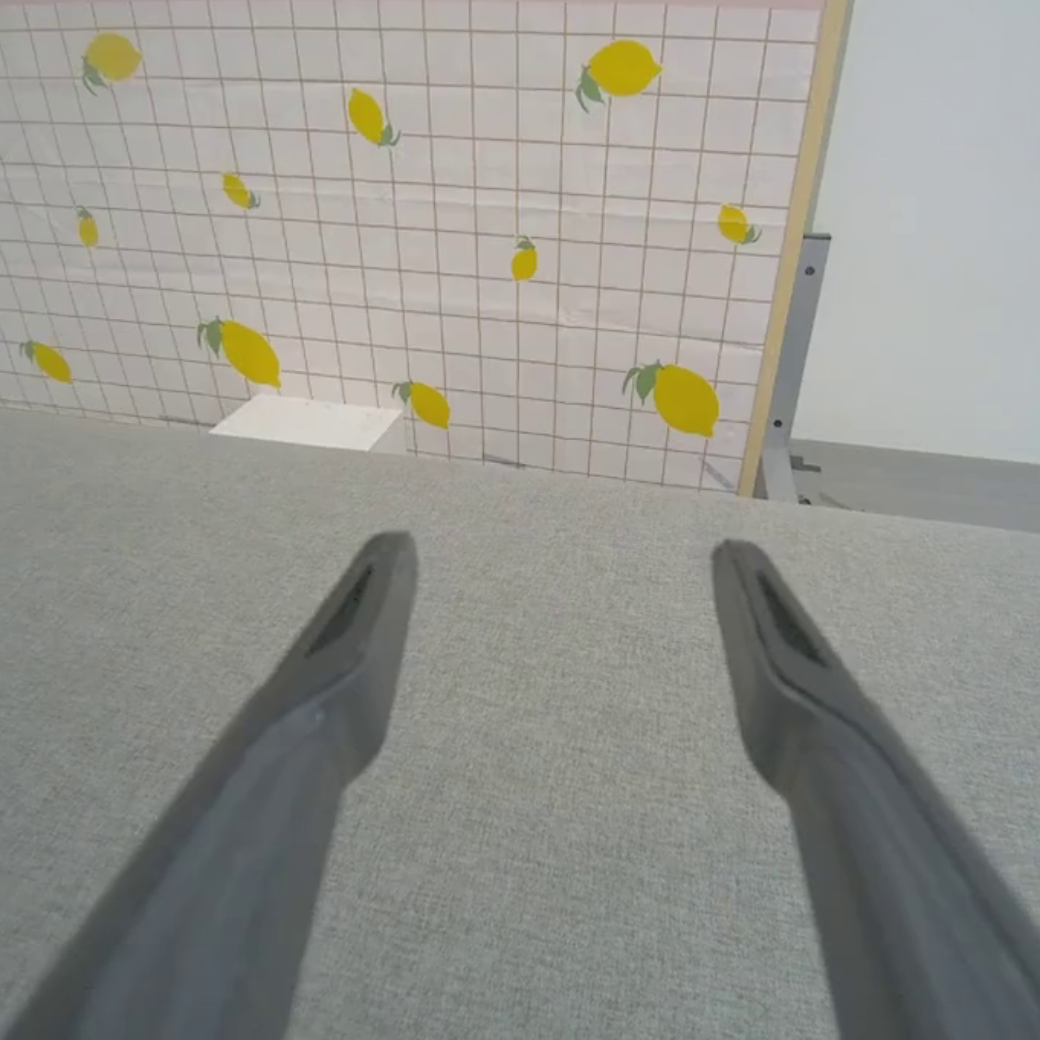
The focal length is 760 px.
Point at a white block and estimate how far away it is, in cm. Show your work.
Pixel: (274, 419)
Edge pixels: (235, 413), (403, 433)
Apparent size = √((403 - 235)² + (433 - 413)²) = 169 px
Actual size ≈ 23.4 cm
Depth = focal length × actual size / apparent size = 760 × 23.4 / 169 = 105.2 cm
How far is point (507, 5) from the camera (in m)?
0.756
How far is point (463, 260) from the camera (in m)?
0.902
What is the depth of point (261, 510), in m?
0.406
